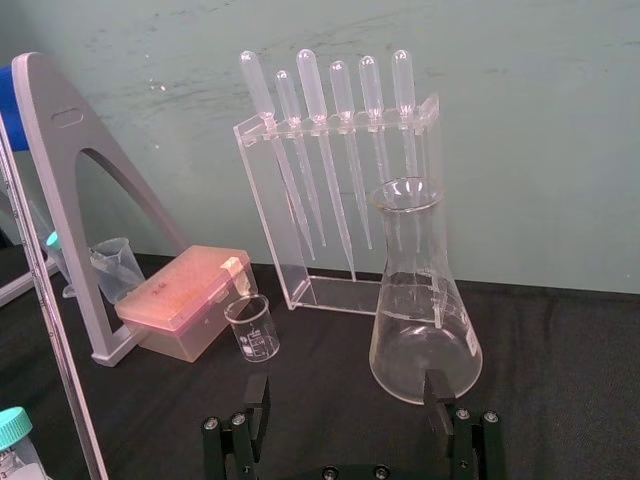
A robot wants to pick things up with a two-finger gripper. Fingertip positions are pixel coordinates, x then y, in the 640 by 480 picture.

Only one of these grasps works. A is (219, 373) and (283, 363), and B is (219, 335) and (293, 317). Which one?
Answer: B

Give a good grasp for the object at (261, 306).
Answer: [[217, 344], [294, 320]]

